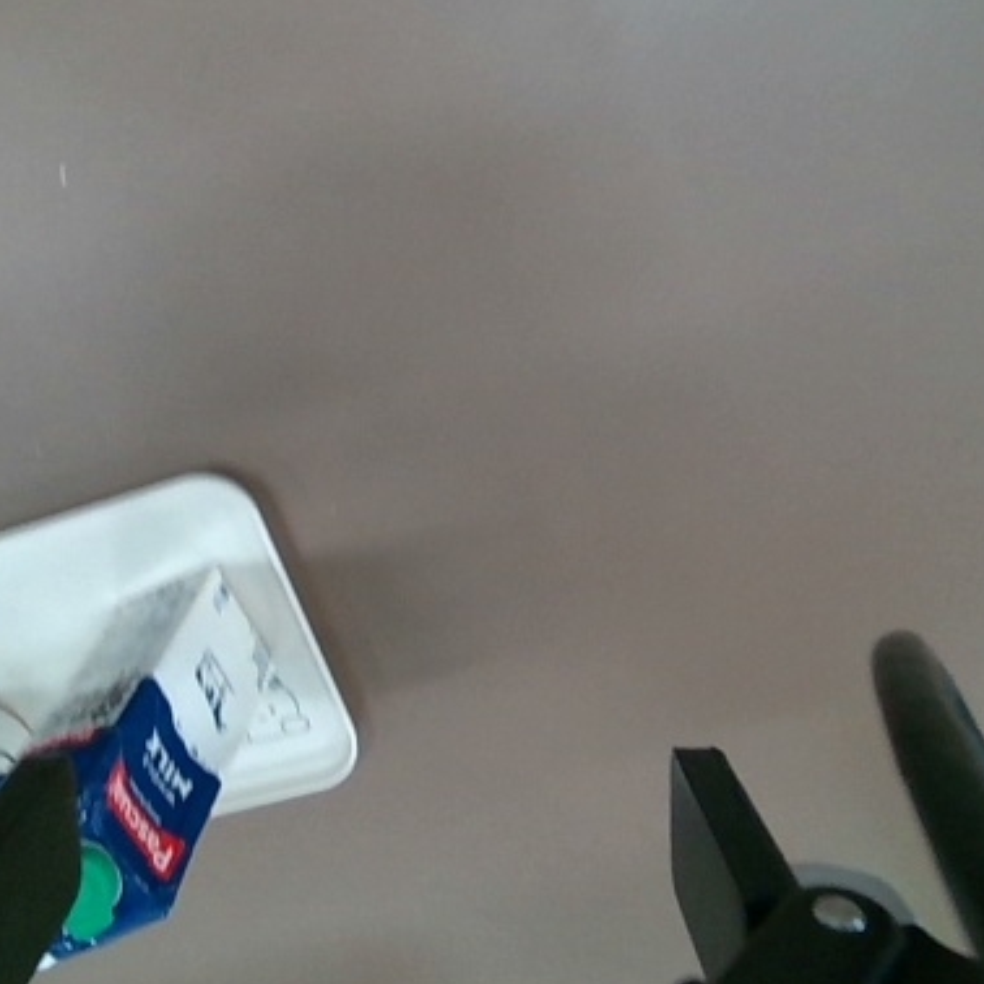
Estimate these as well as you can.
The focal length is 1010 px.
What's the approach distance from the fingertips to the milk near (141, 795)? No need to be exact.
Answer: 11in
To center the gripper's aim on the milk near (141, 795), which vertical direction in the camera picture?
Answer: Down
